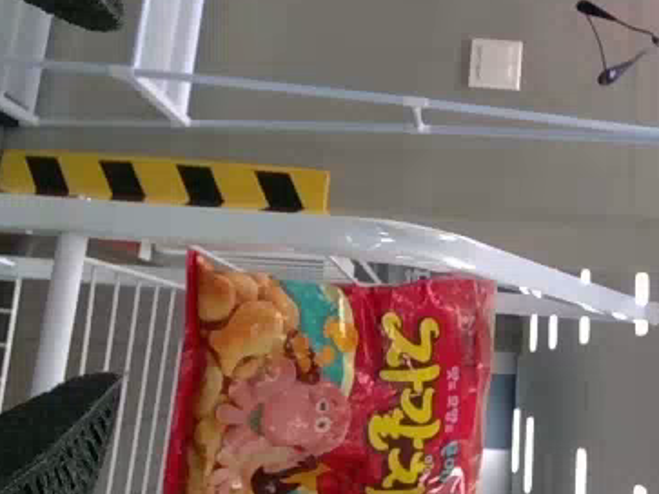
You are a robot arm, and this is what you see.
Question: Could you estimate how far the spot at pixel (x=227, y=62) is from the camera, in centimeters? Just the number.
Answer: 175.6

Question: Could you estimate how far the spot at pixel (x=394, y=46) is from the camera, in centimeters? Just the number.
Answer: 168.2

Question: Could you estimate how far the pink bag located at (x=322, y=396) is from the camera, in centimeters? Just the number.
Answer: 45.3

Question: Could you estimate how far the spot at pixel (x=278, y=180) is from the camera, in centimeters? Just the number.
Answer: 165.8

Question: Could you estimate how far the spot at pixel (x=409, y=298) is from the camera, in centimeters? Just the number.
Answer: 49.3

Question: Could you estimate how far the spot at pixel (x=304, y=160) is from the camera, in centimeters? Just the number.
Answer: 167.0

